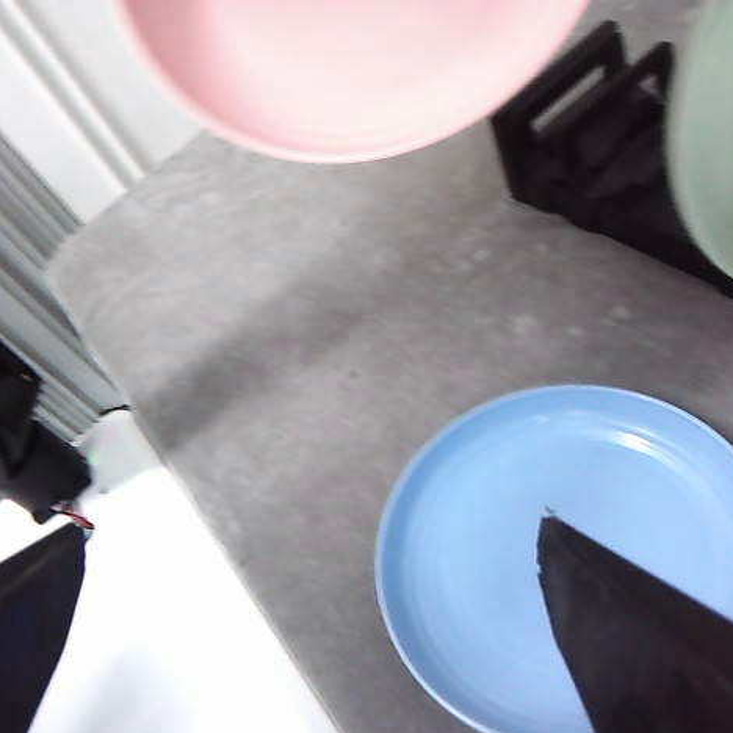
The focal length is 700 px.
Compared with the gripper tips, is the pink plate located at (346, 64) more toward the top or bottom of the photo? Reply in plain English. The pink plate located at (346, 64) is closer to the top edge than the gripper tips.
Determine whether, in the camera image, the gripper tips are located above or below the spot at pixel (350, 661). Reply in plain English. In the camera image, the gripper tips are above the spot at pixel (350, 661).
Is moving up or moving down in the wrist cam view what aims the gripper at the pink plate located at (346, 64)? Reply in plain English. Pointing the TCP at the pink plate located at (346, 64) means moving it in the image up.
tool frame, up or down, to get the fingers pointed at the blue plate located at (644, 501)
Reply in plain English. For pointing at the blue plate located at (644, 501), the required vertical shift in the gripper's own frame is down.
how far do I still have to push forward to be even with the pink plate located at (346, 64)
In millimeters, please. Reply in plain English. Measured along the approach axis, the fingertips are short of the pink plate located at (346, 64) by 257 millimetres.
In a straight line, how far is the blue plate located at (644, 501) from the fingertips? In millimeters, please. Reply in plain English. The straight-line distance between the gripper tips and the blue plate located at (644, 501) is 306 millimetres.
